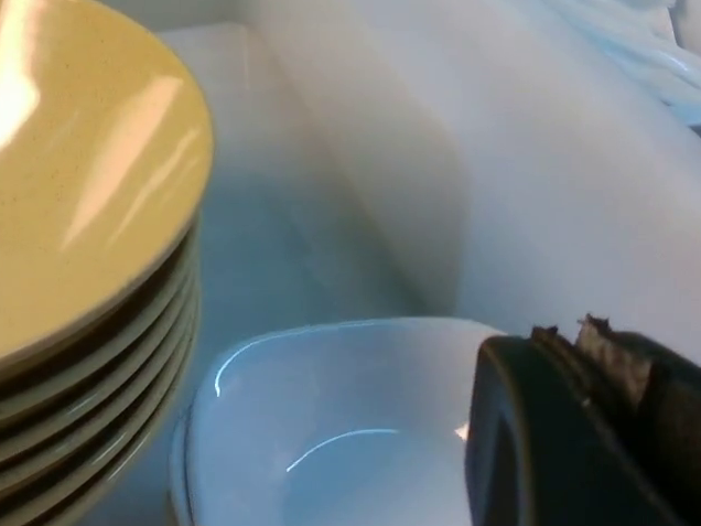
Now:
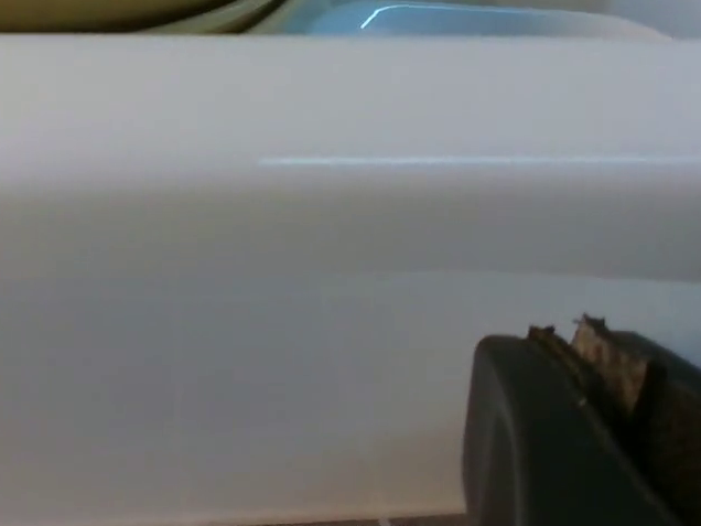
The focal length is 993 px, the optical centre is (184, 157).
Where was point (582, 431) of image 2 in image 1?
on the gripper
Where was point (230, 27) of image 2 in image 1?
[112, 467]
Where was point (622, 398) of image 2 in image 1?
on the gripper
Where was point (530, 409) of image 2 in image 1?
on the gripper
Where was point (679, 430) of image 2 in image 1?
on the gripper
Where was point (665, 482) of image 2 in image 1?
on the gripper
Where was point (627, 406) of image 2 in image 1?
on the gripper
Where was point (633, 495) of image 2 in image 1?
on the gripper
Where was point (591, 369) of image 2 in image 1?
on the gripper
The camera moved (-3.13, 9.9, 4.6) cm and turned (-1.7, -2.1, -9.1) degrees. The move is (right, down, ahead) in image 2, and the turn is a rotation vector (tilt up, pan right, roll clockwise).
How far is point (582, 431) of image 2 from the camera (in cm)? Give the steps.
Match in image 1: it moves with the camera, so can't triangulate
Estimated depth: about 9.3 cm
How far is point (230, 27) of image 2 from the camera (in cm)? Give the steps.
Match in image 1: (112, 467)
Lens distortion: small
Corrected for the turn = (112, 467) rotated by (1.7, 2.1, 9.1) degrees = (104, 422)
Shift in y = 422 - 27 = 395 px
Pixels from centre = 422 - 157 = 265 px
Depth = (focal length * move down - pixels from centre * move ahead) / shift = (993 * 9.9 - 265 * 4.6) / 395 = (9830.7 - 1219) / 395 = 8611.7 / 395 = 21.8 cm
